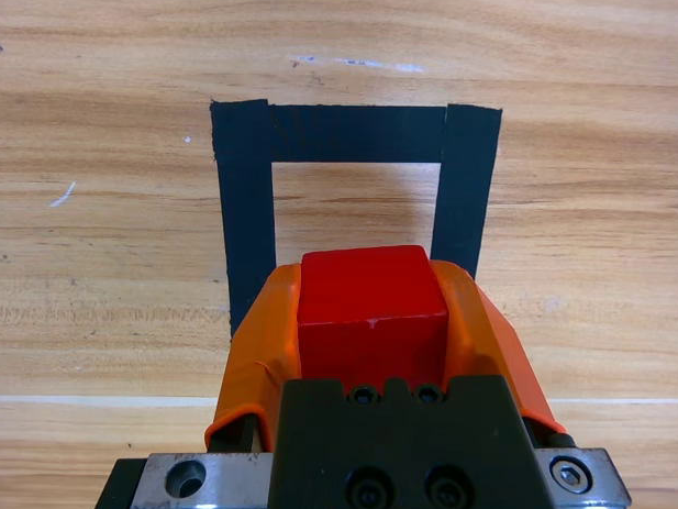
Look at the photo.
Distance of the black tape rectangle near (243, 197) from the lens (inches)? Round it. 6in
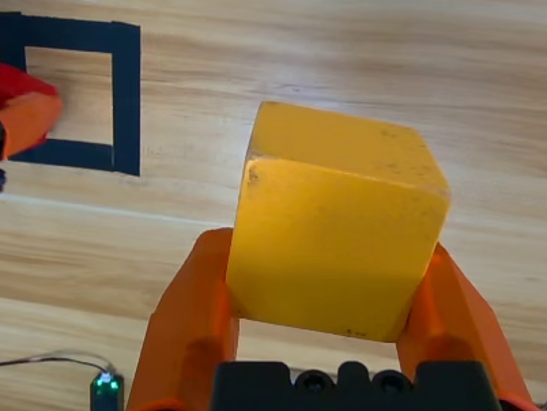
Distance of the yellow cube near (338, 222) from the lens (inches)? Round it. 4in
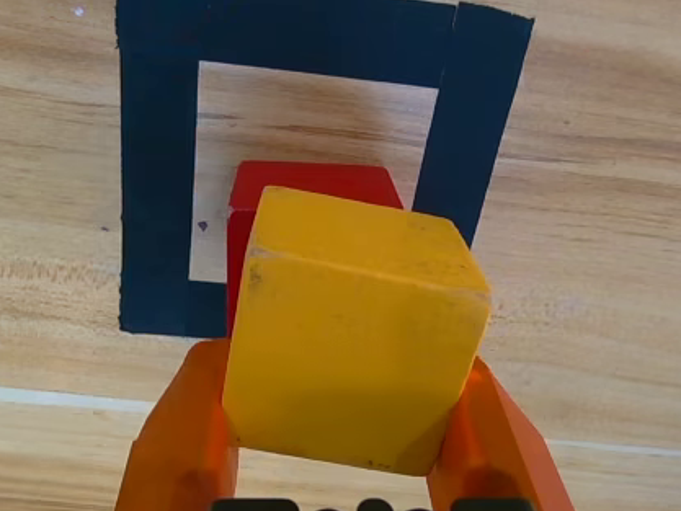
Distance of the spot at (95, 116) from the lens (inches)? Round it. 7in
